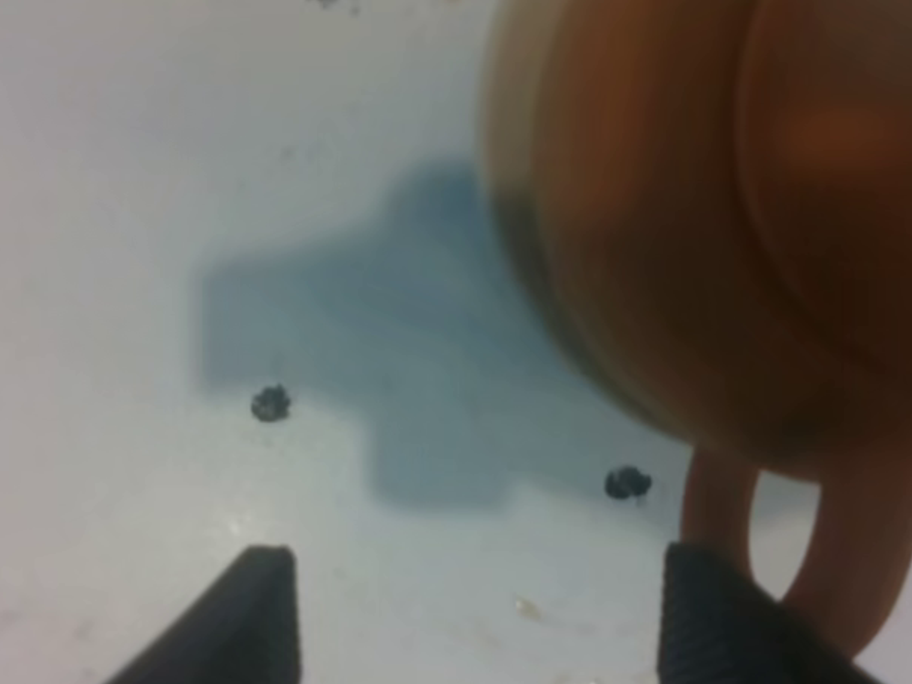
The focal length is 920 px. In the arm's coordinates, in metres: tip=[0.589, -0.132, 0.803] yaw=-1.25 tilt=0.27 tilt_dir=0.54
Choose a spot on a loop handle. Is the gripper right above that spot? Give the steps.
Loop handle: at (716, 517)
Spot straight below the gripper: (467, 486)
Offset right in the image ~ 0.042 m
Offset up in the image ~ -0.002 m
Image right, in the arm's axes = (cos(yaw), sin(yaw)) = (cos(-1.25), sin(-1.25)) = (0.315, -0.949)
Image up, in the arm's axes = (-sin(yaw), cos(yaw)) = (0.949, 0.315)
Move = offset right * image right + offset up * image up = 0.042 * (0.315, -0.949) + (-0.002) * (0.949, 0.315) = (0.011, -0.040) m
Target = tip + move = (0.589, -0.132) + (0.011, -0.040) = (0.600, -0.172) m
Length of the move = sqrt(0.011**2 + (-0.040)**2) = 0.041 m
Lined up (within 0.02 m)? 0.041 >= 0.02, so no
